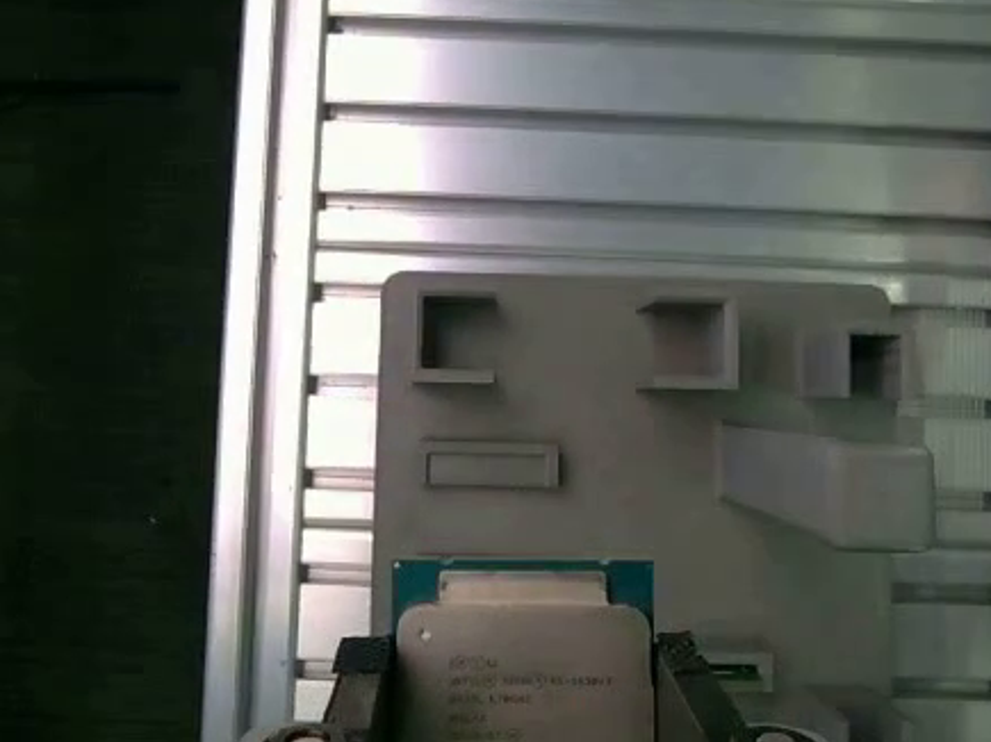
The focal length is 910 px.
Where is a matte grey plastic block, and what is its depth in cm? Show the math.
Location: (853, 492)
Endpoints: (820, 538), (832, 439)
Apparent size = √((832 − 820)² + (538 − 439)²) = 100 px
Actual size ≈ 2.8 cm
Depth = focal length × actual size / apparent size = 910 × 2.8 / 100 = 25.5 cm
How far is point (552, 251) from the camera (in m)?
0.396
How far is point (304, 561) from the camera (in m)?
0.385
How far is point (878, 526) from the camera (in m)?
0.241
